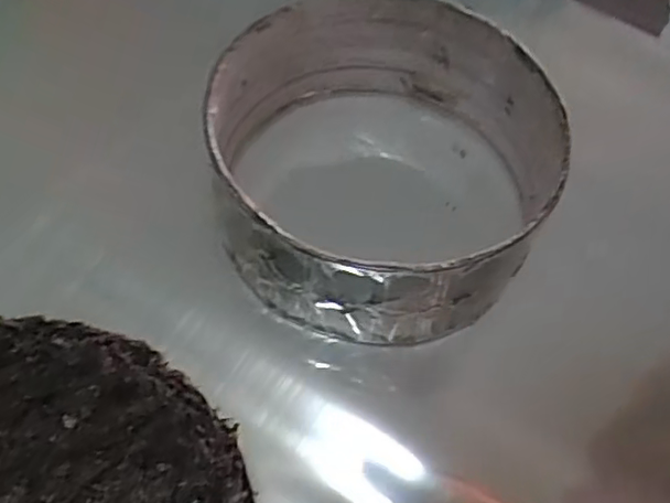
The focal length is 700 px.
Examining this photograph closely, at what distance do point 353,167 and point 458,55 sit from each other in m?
0.143

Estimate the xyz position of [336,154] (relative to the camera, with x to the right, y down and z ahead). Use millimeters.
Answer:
(1, -79, 571)

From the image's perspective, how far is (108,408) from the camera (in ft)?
0.995

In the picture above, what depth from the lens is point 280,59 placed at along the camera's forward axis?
46.8 centimetres

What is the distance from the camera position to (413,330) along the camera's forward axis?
402 millimetres

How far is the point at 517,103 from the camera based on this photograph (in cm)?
45.4

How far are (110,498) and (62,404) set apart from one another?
4.7 cm

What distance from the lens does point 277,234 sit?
34.7 centimetres

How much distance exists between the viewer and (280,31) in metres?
0.445

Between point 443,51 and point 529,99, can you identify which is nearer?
point 529,99

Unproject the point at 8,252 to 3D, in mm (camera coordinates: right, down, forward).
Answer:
(-263, 0, 561)

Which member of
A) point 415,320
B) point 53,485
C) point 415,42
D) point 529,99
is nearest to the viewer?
point 53,485

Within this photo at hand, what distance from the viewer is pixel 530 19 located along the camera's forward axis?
2.313ft

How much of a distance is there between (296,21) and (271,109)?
71 mm

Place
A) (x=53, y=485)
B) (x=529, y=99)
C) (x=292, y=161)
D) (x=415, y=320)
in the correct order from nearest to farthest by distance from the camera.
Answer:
(x=53, y=485) → (x=415, y=320) → (x=529, y=99) → (x=292, y=161)

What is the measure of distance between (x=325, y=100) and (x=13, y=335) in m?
0.292

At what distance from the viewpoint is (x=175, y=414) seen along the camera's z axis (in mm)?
303

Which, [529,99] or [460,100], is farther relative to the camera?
[460,100]

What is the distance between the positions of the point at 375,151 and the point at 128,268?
223 mm

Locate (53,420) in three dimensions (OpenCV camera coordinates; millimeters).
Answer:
(-121, 73, 300)

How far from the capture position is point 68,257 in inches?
22.20

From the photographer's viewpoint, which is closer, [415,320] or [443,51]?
[415,320]

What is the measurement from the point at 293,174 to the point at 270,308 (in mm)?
175
